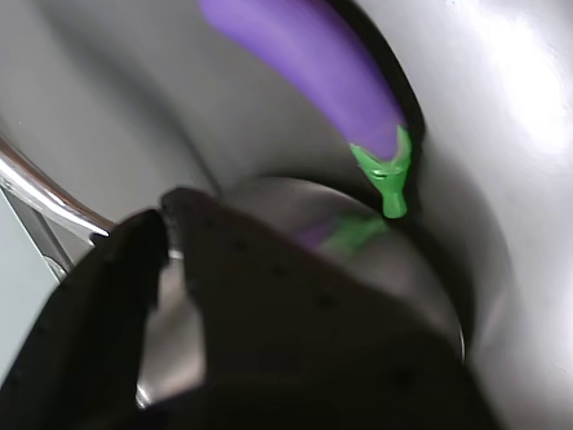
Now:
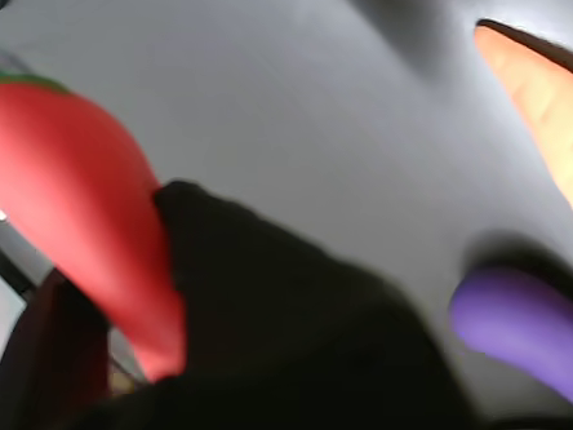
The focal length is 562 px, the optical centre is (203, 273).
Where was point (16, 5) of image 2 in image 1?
out of view
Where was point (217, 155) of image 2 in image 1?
out of view
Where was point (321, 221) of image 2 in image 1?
out of view
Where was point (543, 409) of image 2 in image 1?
[323, 162]
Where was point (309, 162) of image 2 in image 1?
out of view
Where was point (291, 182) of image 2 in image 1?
out of view
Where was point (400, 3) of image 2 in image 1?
out of view
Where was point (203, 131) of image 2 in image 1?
out of view
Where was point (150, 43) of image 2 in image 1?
out of view
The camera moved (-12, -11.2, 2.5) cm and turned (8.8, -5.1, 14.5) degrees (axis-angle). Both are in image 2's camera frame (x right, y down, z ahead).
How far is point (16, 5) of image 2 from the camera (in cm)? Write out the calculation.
In image 1: out of view, so can't triangulate
Estimated depth ≈ 29.8 cm
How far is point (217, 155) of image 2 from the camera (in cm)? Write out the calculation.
In image 1: out of view, so can't triangulate
Estimated depth ≈ 29.3 cm
